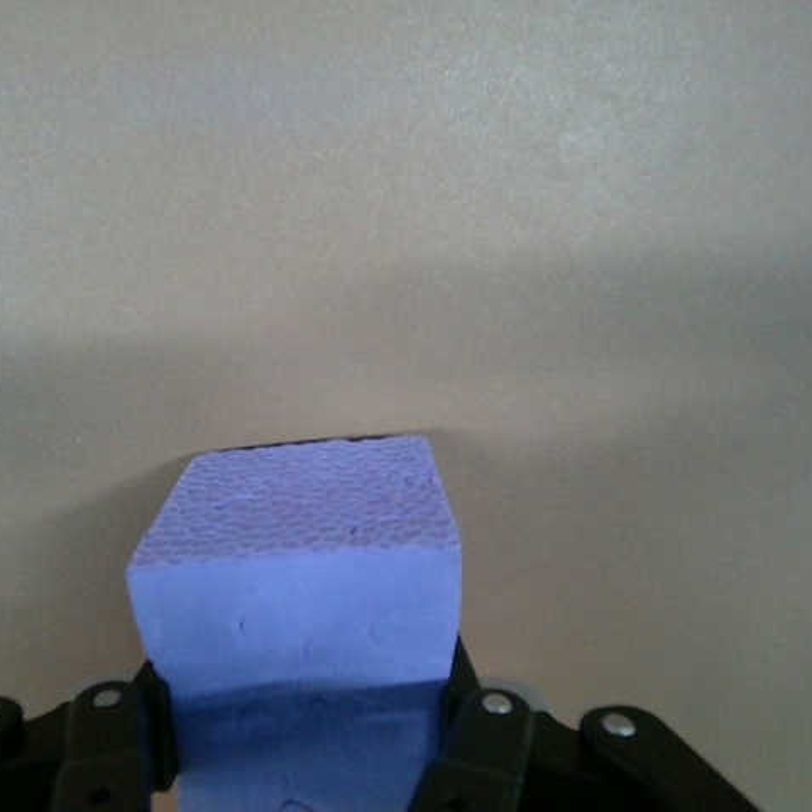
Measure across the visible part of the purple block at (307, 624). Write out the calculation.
Actual size ≈ 5.8 cm
Endpoints: (137, 624), (457, 624)
Apparent size = 457 − 137 = 320 px
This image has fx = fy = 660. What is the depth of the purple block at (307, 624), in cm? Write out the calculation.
Depth = focal length × actual size / apparent size = 660 × 5.8 / 320 = 12.0 cm
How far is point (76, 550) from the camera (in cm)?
17.4
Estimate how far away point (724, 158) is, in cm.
16.8
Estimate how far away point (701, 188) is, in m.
0.169
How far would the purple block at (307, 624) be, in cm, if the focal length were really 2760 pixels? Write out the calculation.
Depth = focal length × actual size / apparent size = 2760 × 5.8 / 320 = 50.0 cm
